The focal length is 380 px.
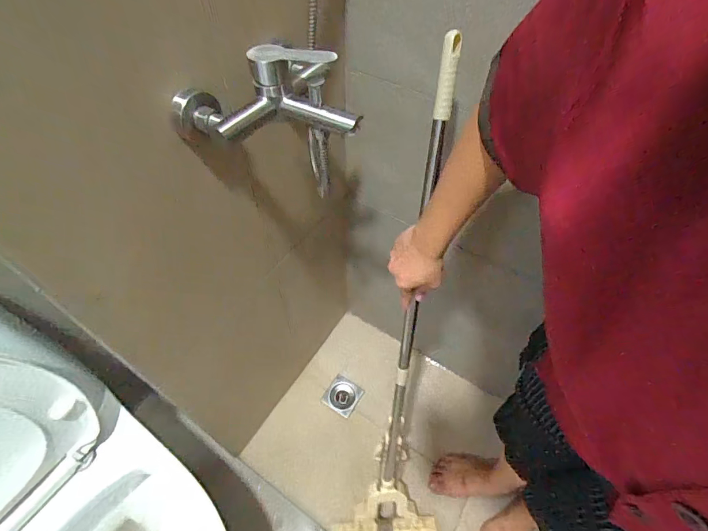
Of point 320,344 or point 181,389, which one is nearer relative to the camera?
point 181,389

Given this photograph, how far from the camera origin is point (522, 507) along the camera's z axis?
1.007 meters

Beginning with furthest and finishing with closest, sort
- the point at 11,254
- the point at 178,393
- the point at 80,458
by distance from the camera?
the point at 178,393
the point at 11,254
the point at 80,458

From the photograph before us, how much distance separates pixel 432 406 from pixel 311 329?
46.6 cm

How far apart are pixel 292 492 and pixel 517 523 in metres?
0.608

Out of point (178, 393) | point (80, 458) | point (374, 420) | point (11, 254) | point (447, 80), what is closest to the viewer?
point (447, 80)

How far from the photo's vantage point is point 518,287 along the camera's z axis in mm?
890

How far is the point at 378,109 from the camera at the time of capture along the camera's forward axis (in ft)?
2.262

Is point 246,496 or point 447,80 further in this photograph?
point 246,496

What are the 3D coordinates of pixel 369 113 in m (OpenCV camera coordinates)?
(0.029, -0.280, 0.695)

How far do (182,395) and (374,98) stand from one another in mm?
915

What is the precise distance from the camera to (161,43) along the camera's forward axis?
0.570 meters

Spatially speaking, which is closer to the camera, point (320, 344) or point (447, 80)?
point (447, 80)

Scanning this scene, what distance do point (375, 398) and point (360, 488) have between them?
25.8 centimetres

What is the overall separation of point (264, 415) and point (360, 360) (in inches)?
13.95

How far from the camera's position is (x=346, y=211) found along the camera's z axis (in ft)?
3.098

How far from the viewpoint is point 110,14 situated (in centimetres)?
53.1

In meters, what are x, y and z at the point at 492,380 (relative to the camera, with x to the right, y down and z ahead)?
(0.393, 0.328, 1.072)

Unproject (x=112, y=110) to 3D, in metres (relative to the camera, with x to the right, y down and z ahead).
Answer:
(-0.442, -0.283, 0.692)

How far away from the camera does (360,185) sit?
2.848ft

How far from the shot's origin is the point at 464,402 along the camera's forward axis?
1215mm

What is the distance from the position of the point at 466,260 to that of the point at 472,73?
0.400 meters

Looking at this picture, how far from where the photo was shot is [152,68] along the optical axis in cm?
61.7
